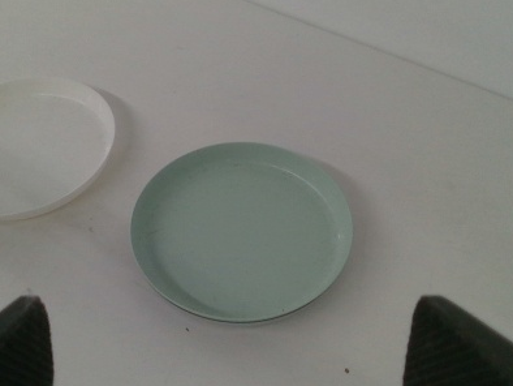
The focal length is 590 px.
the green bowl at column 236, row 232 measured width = 7.4 inches
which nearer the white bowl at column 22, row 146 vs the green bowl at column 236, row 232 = the green bowl
